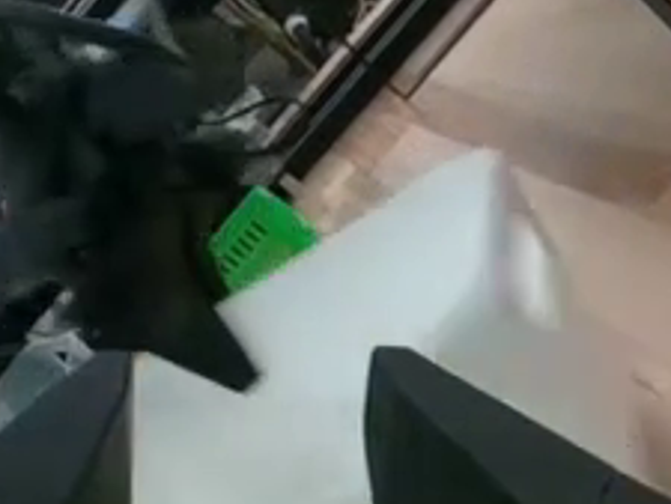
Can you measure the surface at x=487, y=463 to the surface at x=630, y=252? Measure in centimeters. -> 33.1 centimetres
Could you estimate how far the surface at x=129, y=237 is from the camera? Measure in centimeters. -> 34.8 centimetres
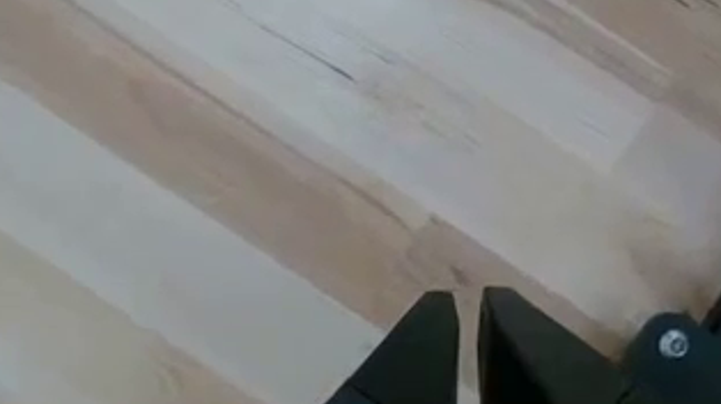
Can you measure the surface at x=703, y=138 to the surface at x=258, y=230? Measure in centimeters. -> 15.9 centimetres
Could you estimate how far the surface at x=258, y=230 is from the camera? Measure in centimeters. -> 25.8 centimetres
